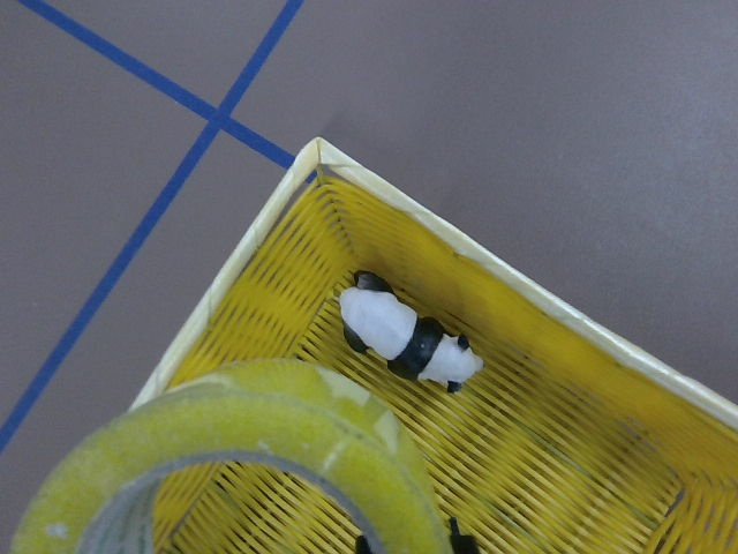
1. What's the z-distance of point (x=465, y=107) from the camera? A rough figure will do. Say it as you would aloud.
Thirty-four centimetres
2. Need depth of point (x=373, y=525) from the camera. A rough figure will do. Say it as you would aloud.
Ten centimetres
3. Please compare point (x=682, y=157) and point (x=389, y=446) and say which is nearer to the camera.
Point (x=389, y=446)
